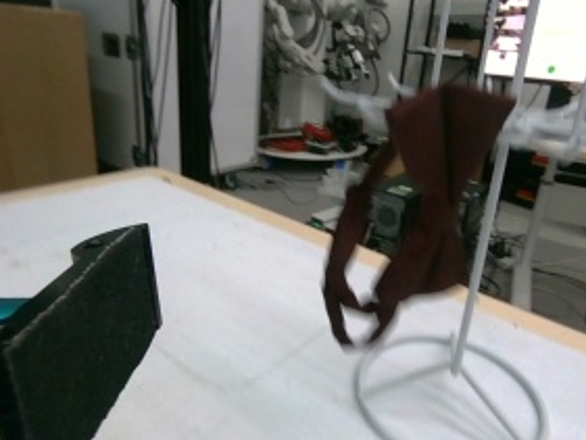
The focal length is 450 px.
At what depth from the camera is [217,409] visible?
0.310 m

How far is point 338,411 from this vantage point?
31.2 centimetres

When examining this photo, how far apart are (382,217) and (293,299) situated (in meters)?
1.331

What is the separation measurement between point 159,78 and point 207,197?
1.518 metres

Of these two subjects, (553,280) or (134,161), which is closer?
(553,280)

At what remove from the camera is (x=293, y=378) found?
34.0cm

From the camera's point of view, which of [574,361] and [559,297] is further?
[559,297]

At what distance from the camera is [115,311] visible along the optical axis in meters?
0.079

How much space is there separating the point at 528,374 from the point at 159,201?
51.2 cm

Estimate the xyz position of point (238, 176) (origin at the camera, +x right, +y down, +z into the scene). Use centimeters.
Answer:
(-34.6, -28.4, 297.6)

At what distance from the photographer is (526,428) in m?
0.303

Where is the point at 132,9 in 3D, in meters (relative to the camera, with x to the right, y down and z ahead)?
(-0.712, -0.940, 2.067)

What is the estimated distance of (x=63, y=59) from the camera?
190.4cm

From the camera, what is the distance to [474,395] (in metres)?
0.330

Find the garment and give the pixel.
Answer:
[424, 194]

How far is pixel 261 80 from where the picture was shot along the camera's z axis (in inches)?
115.64

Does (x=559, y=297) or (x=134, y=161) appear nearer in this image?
(x=559, y=297)

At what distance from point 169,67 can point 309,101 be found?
4.460 ft
